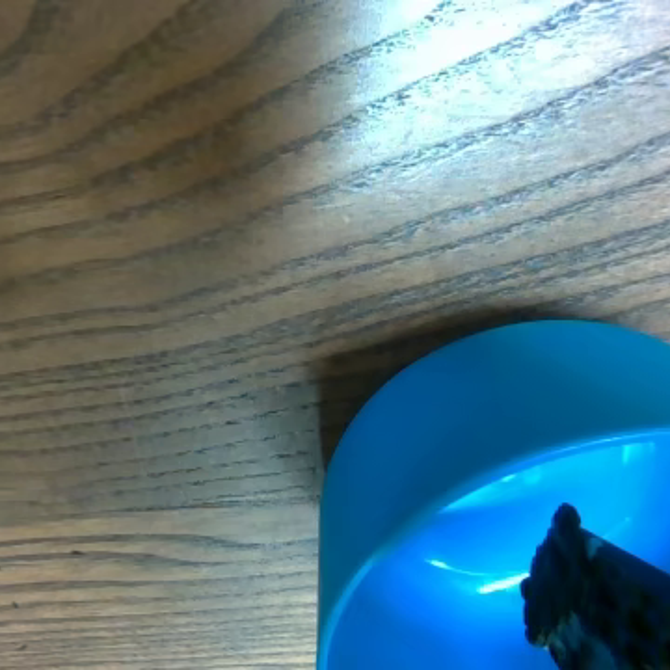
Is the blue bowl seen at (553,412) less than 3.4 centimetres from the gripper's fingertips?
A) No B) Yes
A
